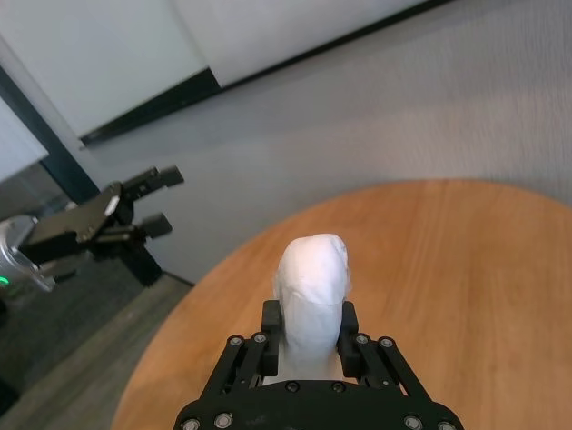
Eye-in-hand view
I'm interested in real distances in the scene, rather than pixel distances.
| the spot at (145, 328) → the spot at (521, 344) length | 2.155m |
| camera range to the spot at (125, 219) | 0.347m |
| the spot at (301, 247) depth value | 0.152m |
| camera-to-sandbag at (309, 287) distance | 0.139m |
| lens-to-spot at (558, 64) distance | 0.373m |
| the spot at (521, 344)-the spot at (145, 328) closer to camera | the spot at (521, 344) |
